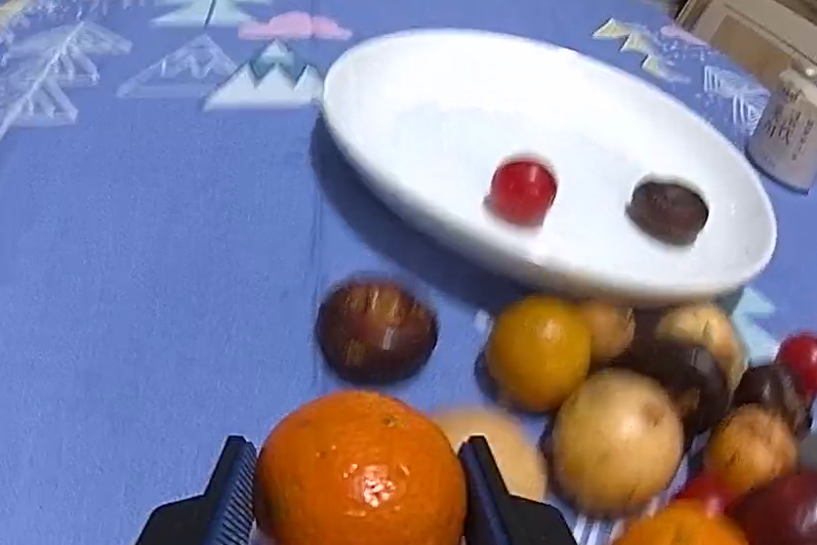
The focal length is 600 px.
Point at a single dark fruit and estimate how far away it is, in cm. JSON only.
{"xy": [376, 329], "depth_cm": 20.5}
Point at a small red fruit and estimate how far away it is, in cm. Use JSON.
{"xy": [522, 190], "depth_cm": 25.7}
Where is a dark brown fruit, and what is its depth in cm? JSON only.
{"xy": [669, 212], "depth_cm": 26.6}
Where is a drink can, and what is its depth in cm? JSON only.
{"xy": [798, 127], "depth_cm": 34.2}
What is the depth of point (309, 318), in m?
0.230
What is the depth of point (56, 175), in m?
0.282
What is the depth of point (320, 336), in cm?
21.2
